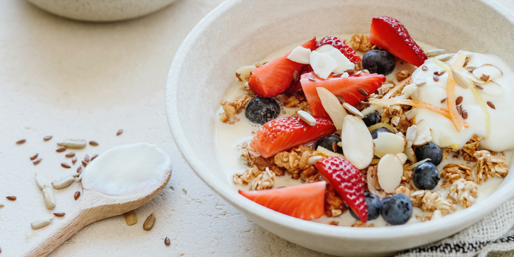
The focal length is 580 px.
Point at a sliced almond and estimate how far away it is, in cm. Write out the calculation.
Location: (356, 142)
Edges: (349, 115), (363, 168)
Apparent size = sqrt((363 - 349)**2 + (168 - 115)**2) = 55 px
True size ~ 2.1 cm
Distance = focal length * true size / apparent size = 580 * 2.1 / 55 = 22.1 cm
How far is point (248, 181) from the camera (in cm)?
22.6
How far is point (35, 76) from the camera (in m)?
0.309
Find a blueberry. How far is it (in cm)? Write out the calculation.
Location: (262, 110)
Edges: (244, 112), (279, 106)
Apparent size = sqrt((279 - 244)**2 + (112 - 106)**2) = 36 px
True size ~ 1.5 cm
Distance = focal length * true size / apparent size = 580 * 1.5 / 36 = 24.2 cm
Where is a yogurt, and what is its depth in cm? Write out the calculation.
Location: (127, 169)
Edges: (82, 179), (170, 160)
Apparent size = sqrt((170 - 82)**2 + (179 - 160)**2) = 90 px
True size ~ 3.9 cm
Distance = focal length * true size / apparent size = 580 * 3.9 / 90 = 25.1 cm
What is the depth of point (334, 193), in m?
0.212
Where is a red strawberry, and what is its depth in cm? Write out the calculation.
Location: (289, 134)
Edges: (250, 143), (333, 124)
Apparent size = sqrt((333 - 250)**2 + (143 - 124)**2) = 85 px
True size ~ 3.3 cm
Distance = focal length * true size / apparent size = 580 * 3.3 / 85 = 22.5 cm
